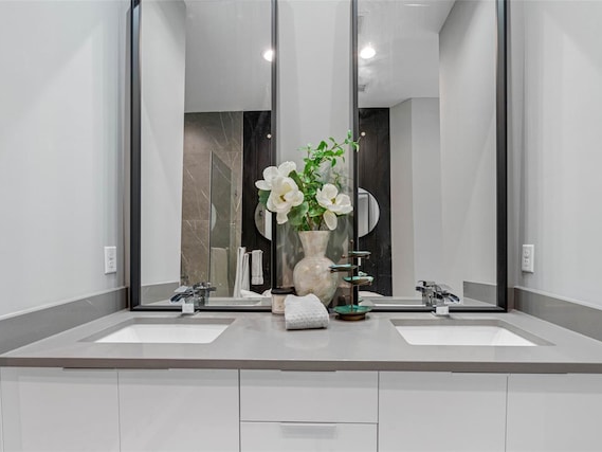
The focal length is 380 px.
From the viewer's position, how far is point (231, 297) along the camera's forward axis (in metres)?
1.53

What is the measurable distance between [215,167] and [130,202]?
37 centimetres

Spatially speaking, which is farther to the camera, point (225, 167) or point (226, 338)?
point (225, 167)

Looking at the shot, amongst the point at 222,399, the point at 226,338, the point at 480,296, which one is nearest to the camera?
the point at 222,399

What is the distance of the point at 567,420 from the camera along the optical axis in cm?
88

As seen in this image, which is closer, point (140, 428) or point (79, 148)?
point (140, 428)

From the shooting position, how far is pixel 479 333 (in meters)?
1.32

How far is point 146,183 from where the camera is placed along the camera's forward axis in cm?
157

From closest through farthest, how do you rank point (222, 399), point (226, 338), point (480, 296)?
1. point (222, 399)
2. point (226, 338)
3. point (480, 296)

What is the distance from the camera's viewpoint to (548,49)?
126cm

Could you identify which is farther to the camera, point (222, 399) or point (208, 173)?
point (208, 173)

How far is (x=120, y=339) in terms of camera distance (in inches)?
51.7

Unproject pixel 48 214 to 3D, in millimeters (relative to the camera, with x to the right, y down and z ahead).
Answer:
(-745, -34, 1137)

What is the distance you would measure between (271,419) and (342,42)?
1.38 meters

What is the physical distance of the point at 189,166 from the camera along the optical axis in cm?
155

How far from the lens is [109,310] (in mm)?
1442

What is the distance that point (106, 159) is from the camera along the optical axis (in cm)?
144

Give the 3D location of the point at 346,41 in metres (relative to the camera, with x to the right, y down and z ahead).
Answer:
(0.19, -0.75, 1.53)

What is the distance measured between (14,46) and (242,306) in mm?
1074

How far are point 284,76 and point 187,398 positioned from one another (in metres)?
1.22

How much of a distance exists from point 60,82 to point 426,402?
4.57 ft

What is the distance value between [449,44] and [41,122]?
1438mm

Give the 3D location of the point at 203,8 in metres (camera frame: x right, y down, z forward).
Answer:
(-0.40, -0.89, 1.56)
